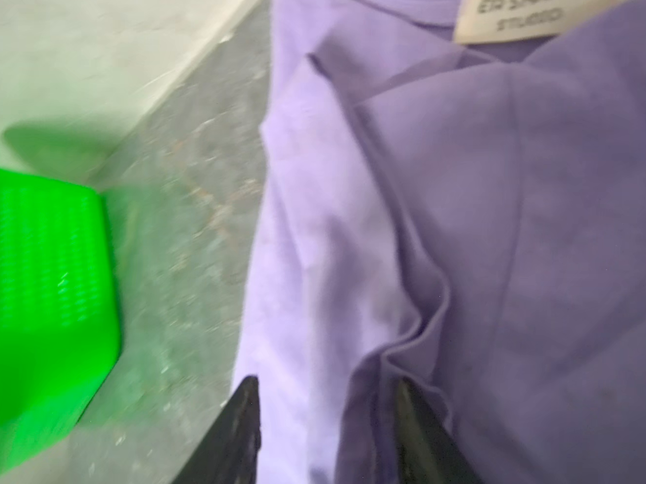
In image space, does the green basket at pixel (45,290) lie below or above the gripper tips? above
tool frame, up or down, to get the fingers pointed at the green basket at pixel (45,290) down
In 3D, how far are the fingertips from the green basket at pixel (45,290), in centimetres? 30.9 cm
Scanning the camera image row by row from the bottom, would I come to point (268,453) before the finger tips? yes
